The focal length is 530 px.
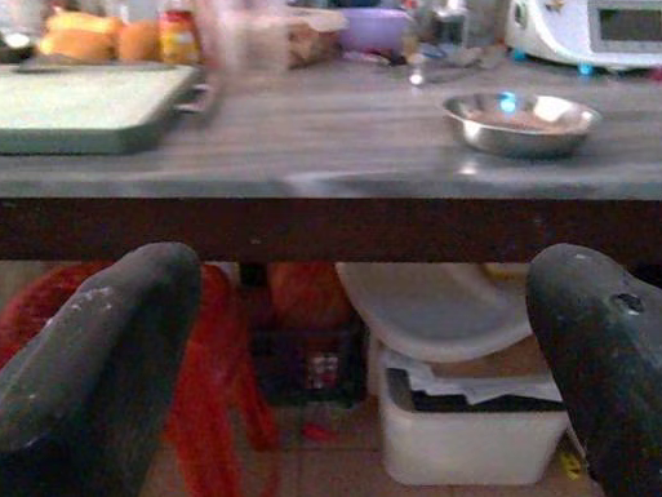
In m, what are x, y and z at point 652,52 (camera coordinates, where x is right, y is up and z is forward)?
(0.454, 0.277, 0.727)

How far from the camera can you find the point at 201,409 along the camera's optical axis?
0.65m

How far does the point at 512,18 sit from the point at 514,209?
559mm

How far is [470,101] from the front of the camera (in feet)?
1.69

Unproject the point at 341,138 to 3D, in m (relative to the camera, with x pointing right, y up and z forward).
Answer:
(0.010, 0.100, 0.476)

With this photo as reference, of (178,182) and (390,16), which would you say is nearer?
(178,182)

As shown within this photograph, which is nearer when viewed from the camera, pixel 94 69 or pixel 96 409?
pixel 96 409

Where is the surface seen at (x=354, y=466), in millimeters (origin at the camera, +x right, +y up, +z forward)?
(46, -425, 1020)

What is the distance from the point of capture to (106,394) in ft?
0.21

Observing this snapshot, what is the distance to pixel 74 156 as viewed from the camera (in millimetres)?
415

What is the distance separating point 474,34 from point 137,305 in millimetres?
999

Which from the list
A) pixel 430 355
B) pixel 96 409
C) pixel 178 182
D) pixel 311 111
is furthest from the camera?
pixel 430 355

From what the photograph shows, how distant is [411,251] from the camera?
16.68 inches

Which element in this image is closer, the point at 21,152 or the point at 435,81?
the point at 21,152

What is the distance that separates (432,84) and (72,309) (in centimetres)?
69.2

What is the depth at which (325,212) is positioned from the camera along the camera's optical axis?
0.40m

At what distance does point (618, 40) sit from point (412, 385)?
0.60 m

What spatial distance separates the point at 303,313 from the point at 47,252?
2.115 feet

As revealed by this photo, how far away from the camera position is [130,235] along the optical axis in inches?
16.22

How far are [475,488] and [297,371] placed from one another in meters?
0.41

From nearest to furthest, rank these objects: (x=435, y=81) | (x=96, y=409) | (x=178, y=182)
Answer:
(x=96, y=409), (x=178, y=182), (x=435, y=81)

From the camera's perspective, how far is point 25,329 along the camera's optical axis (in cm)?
63.3

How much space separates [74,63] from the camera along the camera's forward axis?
0.66 metres
